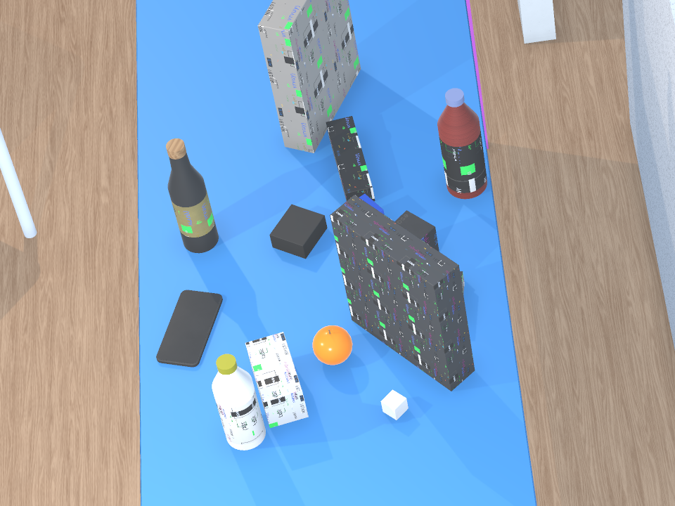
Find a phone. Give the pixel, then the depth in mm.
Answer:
(189, 328), 3863 mm

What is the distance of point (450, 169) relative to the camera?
12.894ft

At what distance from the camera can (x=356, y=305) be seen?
378.5cm

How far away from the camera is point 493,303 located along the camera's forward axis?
3.821 meters

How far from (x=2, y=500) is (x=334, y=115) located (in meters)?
1.165

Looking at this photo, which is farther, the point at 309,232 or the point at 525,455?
the point at 309,232

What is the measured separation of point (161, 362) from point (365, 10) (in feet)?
2.743

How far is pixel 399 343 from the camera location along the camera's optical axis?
375.4 cm

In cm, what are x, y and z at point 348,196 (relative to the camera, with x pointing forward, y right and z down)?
(397.6, 1.8, -9.4)

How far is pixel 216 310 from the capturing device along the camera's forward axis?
152.78 inches

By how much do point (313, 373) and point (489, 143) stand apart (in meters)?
1.535

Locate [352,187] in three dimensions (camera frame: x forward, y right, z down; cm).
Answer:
(397.6, 2.5, -10.9)

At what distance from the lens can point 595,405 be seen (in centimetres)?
471.8

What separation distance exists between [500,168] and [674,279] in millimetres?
727

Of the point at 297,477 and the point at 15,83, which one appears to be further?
the point at 15,83

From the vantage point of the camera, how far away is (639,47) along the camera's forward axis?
15.159 feet

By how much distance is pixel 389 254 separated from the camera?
3577 millimetres

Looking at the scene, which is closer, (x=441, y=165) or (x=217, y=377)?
(x=217, y=377)
